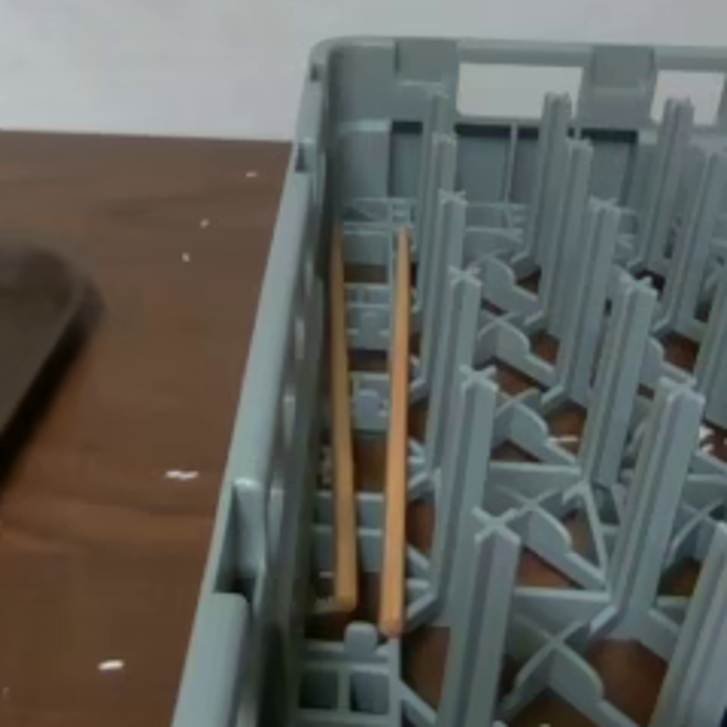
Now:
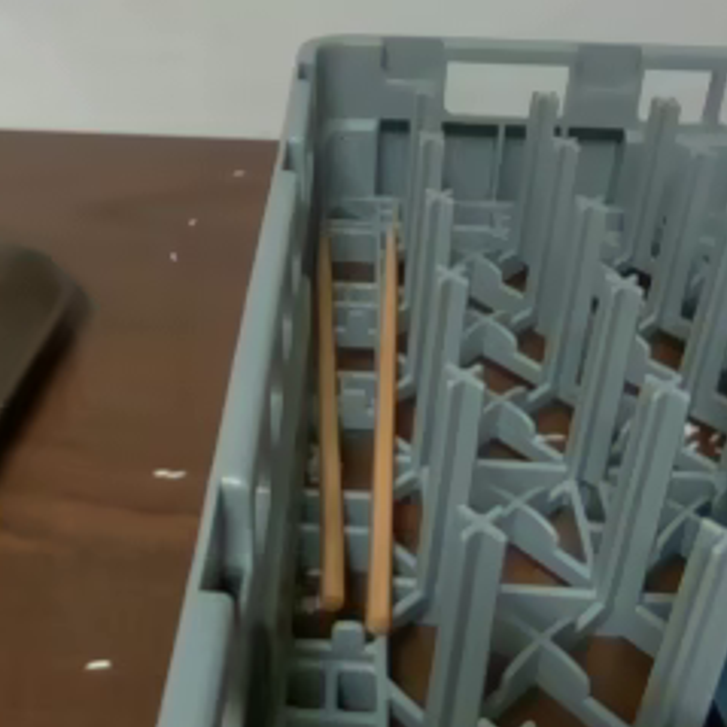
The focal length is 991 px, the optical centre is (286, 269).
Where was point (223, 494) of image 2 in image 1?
[237, 495]
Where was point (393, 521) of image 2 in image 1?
[406, 523]
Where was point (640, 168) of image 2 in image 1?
[653, 170]
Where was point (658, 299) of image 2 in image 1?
[672, 301]
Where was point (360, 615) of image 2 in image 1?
[373, 617]
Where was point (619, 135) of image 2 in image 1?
[632, 136]
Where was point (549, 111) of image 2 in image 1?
[562, 112]
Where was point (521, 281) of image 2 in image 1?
[534, 282]
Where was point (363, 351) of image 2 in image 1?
[375, 352]
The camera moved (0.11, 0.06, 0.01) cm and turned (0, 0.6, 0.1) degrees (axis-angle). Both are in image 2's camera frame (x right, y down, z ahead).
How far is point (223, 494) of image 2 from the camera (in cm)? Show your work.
In image 1: (237, 495)
Lens distortion: small
Corrected for the turn = (237, 495) rotated by (0, -0.6, -0.1) degrees = (227, 495)
Parallax in x = 227 - 223 = 4 px, too small to triangulate
Depth ≈ 20.1 cm
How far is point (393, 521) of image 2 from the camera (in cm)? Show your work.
In image 1: (406, 523)
Lens distortion: small
Corrected for the turn = (406, 523) rotated by (0, -0.6, -0.1) degrees = (396, 522)
Parallax in x = 396 - 393 = 3 px, too small to triangulate
Depth ≈ 32.2 cm
